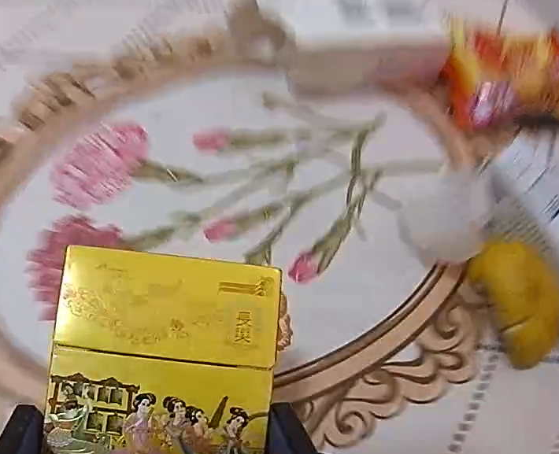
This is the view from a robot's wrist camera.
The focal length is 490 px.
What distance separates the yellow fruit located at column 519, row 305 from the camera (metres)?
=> About 0.193 metres.
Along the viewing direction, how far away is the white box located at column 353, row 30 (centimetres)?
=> About 23.2 centimetres.
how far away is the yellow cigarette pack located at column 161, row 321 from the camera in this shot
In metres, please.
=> About 0.109 metres.
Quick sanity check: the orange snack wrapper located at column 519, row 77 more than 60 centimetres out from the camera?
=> Nope.
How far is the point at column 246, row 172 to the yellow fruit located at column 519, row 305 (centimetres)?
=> About 13.7 centimetres.
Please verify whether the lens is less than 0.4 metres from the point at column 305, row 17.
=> Yep.
